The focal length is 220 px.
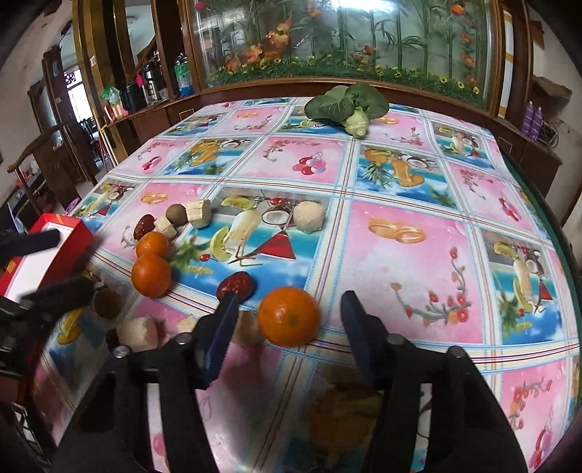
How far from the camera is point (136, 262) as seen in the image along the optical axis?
0.467 ft

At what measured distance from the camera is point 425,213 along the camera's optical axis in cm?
19.3

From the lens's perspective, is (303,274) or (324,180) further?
(324,180)

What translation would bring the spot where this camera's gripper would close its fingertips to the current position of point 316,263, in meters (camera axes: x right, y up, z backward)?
(0.020, 0.019, -0.038)

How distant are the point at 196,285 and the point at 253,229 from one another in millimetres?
70

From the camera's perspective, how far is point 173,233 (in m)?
0.196

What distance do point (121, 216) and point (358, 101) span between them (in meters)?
0.399

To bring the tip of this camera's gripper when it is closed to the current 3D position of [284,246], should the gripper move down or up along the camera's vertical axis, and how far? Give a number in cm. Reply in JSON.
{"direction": "up", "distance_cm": 3.1}

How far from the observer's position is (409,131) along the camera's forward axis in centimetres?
33.6

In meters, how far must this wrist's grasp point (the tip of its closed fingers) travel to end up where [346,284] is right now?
0.047

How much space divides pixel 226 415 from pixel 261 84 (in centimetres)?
134.8

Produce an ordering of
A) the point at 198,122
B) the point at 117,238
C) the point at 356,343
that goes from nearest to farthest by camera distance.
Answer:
the point at 356,343
the point at 117,238
the point at 198,122

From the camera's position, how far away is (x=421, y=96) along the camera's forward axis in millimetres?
815

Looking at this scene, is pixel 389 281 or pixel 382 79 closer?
pixel 389 281

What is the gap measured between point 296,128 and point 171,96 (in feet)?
4.564

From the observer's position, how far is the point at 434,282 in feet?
0.473

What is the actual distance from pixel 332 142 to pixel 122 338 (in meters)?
0.344

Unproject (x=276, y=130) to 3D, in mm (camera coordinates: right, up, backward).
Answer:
(-22, 194, -363)

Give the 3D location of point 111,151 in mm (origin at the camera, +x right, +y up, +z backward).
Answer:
(-1651, 821, -1478)

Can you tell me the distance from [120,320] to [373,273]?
20.9cm

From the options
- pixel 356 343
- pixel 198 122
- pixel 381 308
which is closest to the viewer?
pixel 356 343

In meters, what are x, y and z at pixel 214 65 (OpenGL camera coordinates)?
(-0.475, 1.116, -1.054)

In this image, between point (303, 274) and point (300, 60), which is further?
point (300, 60)

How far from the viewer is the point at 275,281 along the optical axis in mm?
160

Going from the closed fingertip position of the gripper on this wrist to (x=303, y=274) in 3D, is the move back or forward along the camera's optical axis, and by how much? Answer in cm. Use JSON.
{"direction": "forward", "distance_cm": 3.3}

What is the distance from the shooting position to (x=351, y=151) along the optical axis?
28.7cm

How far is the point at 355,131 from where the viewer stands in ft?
0.997
